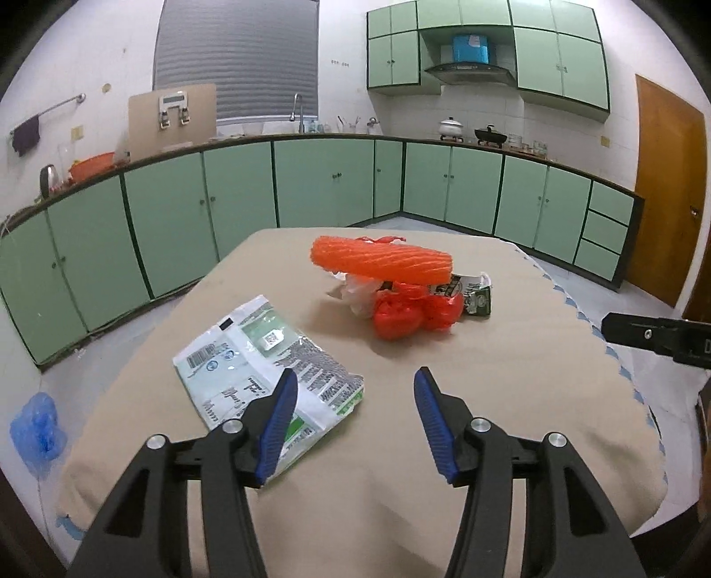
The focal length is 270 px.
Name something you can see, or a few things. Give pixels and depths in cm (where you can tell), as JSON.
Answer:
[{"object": "blue bag", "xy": [37, 427]}, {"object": "crumpled green-and-white wrapper", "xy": [475, 296], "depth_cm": 28.3}, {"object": "wooden door", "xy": [666, 191]}, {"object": "flat white-and-green packet", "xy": [266, 369], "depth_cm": 20.3}, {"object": "red plastic bag", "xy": [411, 309], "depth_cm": 23.4}, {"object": "beige-covered table", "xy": [511, 365], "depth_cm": 22.2}]

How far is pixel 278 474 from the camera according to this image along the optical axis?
14.1 cm

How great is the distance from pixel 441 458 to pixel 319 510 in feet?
0.323

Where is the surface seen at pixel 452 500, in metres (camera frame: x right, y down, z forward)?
(0.059, 0.120, 0.126)

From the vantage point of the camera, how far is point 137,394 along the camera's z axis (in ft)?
0.599

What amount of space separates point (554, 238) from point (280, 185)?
1.964 meters

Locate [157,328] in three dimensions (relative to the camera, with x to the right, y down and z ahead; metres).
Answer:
(-0.241, 0.031, 0.266)

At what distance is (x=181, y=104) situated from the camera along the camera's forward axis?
3.161 feet

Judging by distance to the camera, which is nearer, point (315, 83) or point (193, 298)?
point (193, 298)

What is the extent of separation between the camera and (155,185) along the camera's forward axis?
0.948 meters

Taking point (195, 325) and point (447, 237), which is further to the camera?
point (447, 237)

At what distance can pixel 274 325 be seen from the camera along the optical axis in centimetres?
24.3

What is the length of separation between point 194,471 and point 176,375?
18.7 centimetres

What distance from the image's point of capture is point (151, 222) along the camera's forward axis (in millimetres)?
1007

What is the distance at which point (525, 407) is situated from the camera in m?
0.180

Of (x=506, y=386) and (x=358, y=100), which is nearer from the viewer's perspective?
(x=506, y=386)

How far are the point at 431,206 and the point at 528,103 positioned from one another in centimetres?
144.9

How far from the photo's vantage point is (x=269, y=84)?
4.955 ft
